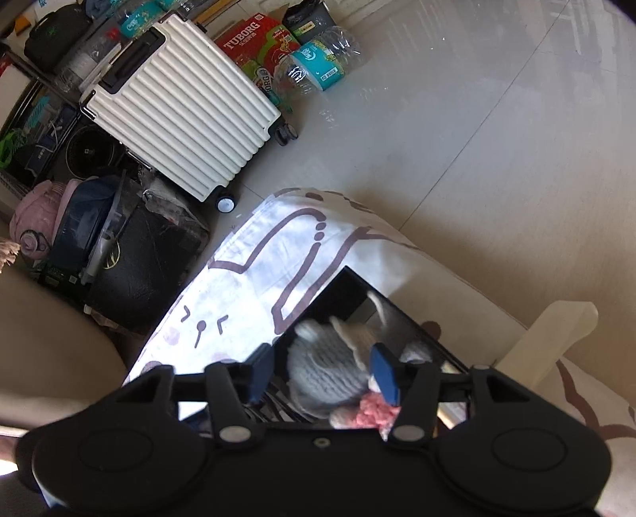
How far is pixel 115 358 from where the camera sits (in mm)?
747

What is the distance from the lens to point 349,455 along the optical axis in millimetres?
51

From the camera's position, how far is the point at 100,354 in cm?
69.4

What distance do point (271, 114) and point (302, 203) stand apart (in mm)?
532

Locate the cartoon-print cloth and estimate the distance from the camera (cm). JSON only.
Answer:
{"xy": [254, 278], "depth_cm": 35.2}

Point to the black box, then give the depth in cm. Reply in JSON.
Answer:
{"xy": [342, 286], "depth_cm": 21.1}

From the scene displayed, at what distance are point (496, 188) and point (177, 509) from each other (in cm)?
52.5

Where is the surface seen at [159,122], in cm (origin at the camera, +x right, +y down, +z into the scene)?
(-41.3, -38.6, 58.4)

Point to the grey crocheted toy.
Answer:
[330,372]

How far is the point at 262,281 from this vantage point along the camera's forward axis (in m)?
0.342

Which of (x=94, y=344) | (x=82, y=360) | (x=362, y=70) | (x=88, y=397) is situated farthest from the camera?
(x=362, y=70)

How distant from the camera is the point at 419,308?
0.241 meters

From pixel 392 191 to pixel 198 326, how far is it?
1.340 feet

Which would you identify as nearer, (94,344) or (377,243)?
(377,243)

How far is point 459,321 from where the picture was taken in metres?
0.224

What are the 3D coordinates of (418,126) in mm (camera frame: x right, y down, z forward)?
(206, -327, 566)

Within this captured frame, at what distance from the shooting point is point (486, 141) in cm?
45.8

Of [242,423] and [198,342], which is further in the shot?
[198,342]

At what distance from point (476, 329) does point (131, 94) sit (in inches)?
31.93

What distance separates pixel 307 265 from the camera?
31.6 cm
